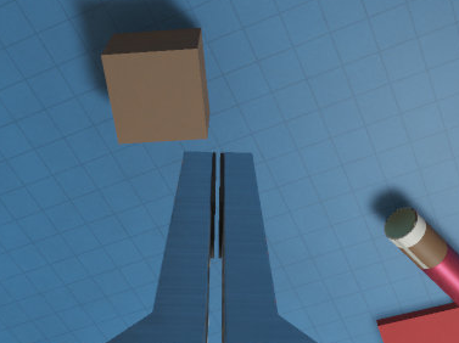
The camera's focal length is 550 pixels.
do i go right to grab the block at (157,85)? no
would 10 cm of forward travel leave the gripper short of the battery no
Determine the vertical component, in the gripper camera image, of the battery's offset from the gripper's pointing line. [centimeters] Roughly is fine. down by 7
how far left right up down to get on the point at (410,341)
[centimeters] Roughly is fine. right by 8; down by 13
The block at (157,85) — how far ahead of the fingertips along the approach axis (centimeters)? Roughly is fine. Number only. 5
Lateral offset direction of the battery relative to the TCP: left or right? right
